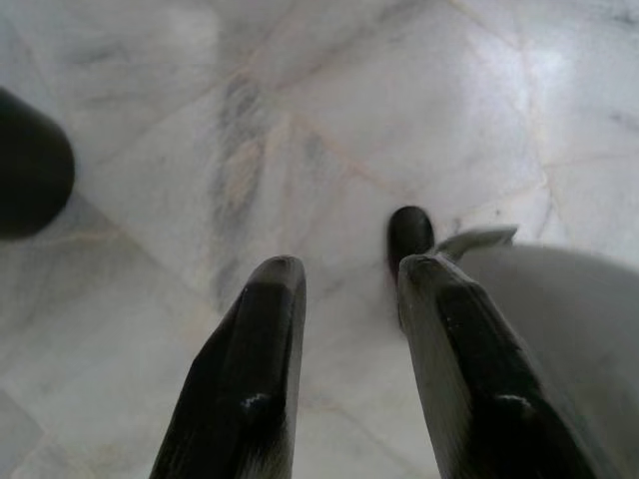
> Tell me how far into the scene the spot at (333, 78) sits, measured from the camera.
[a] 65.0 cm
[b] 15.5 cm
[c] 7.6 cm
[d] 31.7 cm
a
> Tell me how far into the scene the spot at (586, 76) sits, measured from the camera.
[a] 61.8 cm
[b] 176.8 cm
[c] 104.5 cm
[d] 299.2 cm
a
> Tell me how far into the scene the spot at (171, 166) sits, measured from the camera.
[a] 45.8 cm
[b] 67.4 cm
b
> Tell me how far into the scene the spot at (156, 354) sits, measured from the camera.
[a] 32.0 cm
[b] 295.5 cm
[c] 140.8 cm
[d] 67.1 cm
d
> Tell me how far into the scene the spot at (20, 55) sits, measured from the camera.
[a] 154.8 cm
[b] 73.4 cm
b
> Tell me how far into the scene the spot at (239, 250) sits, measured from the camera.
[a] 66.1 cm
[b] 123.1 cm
a
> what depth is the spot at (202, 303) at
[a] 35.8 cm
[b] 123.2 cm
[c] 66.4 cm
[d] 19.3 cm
c
